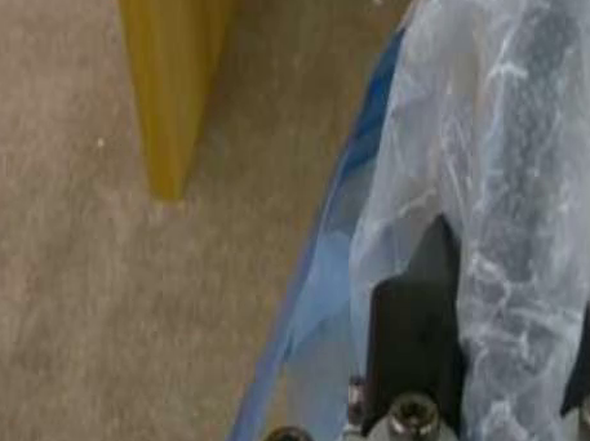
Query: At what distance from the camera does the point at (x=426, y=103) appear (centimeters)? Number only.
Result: 13.8
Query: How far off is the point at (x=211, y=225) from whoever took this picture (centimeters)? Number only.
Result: 57.2
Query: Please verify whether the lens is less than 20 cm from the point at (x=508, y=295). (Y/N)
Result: Y
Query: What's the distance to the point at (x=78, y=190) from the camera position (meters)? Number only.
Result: 0.593
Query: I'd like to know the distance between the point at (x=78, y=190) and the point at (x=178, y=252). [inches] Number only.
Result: 4.1
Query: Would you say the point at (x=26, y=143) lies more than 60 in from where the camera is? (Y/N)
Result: N
